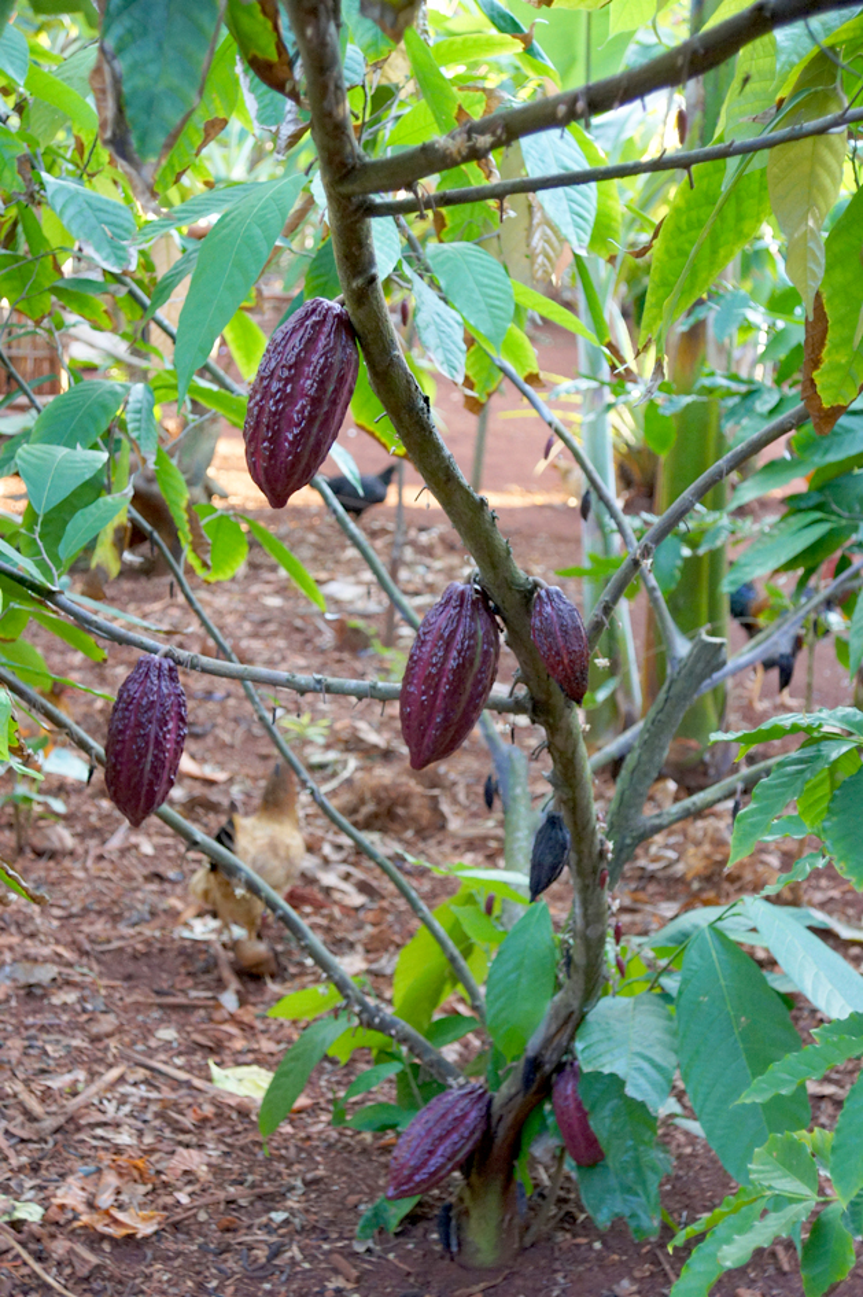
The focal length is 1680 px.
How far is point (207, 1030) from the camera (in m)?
2.390
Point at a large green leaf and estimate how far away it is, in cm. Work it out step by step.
Position in the image: (731, 1049)
Endpoints: (712, 928), (745, 1183)
Span in pixels = √((745 − 712)² + (1183 − 928)²) = 257 px
Real span ≈ 25.0 cm
Distance = focal length × real span ÷ span in pixels = 1680 × 25.0 ÷ 257 = 163.4 cm
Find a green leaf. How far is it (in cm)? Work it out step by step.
Position in the image: (808, 179)
Endpoints: (806, 310), (819, 55)
Span in pixels = √((819 − 806)² + (310 − 55)²) = 255 px
Real span ≈ 18.7 cm
Distance = focal length × real span ÷ span in pixels = 1680 × 18.7 ÷ 255 = 123.2 cm
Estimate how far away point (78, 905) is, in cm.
267.6
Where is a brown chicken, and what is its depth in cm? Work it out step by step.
Position in the image: (261, 855)
Endpoints: (239, 962), (288, 770)
Span in pixels = √((288 − 239)² + (962 − 770)²) = 198 px
Real span ≈ 31.0 cm
Distance = focal length × real span ÷ span in pixels = 1680 × 31.0 ÷ 198 = 263.0 cm
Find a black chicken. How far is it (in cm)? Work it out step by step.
Position in the image: (755, 625)
Endpoints: (742, 585), (789, 704)
Span in pixels = √((789 − 742)² + (704 − 585)²) = 128 px
Real span ≈ 24.8 cm
Distance = focal length × real span ÷ span in pixels = 1680 × 24.8 ÷ 128 = 325.5 cm
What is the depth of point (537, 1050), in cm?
178.7
